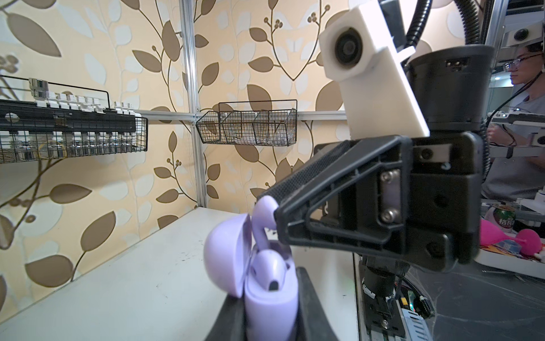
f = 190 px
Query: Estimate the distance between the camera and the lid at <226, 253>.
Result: About 6.9 centimetres.
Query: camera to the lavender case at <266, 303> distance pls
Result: About 6.3 centimetres.
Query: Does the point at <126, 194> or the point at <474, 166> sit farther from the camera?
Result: The point at <126, 194>.
